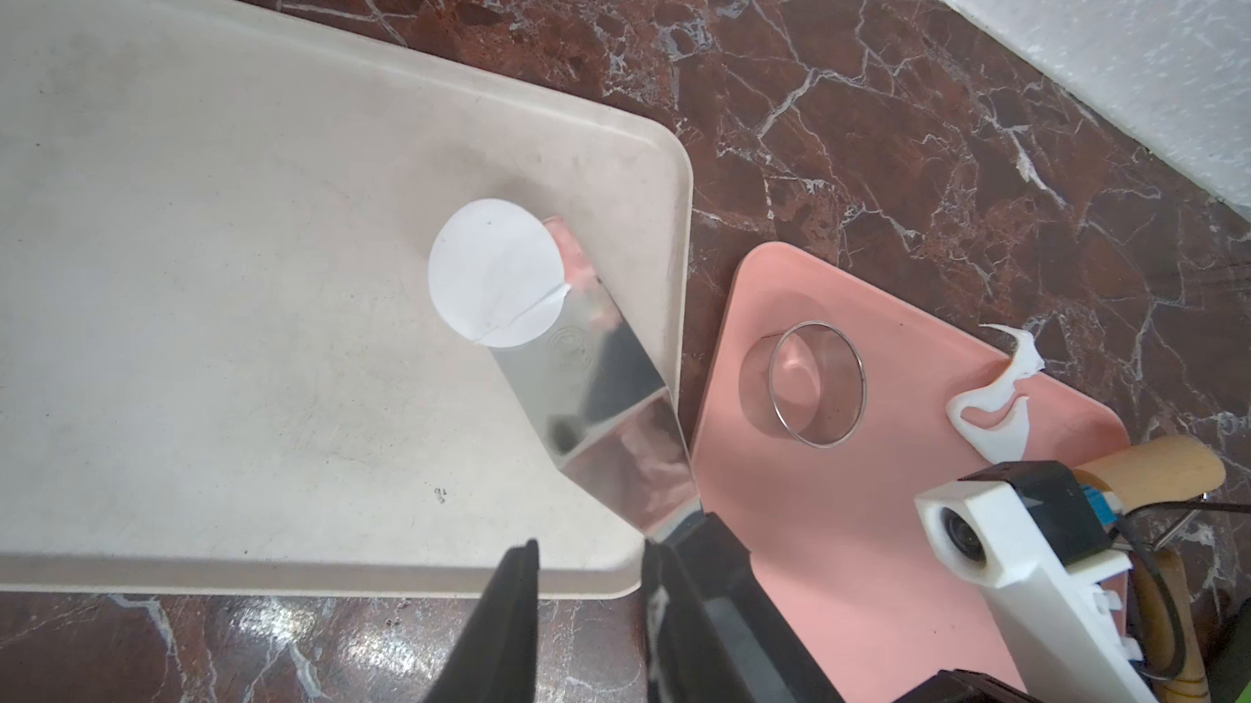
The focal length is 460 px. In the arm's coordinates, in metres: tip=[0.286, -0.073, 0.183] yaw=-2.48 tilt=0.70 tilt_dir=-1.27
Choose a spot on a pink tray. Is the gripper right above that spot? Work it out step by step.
Pink tray: at (887, 617)
Where the gripper would land: (501, 462)
Gap right in the picture ≈ 0.256 m
Gap up in the picture ≈ -0.104 m
Picture right, in the arm's axes = (cos(yaw), sin(yaw)) = (cos(-2.48), sin(-2.48)) = (-0.789, -0.614)
Picture up, in the arm's axes = (-sin(yaw), cos(yaw)) = (0.614, -0.789)
Move = gap right · picture right + gap up · picture up = 0.256 · (-0.789, -0.614) + (-0.104) · (0.614, -0.789) = (-0.266, -0.075) m
New position = tip + move = (0.286, -0.073) + (-0.266, -0.075) = (0.020, -0.148) m
Length of the move = √((-0.266)² + (-0.075)²) = 0.276 m
Lined up (within 0.02 m)? 0.276 ≥ 0.02, so no
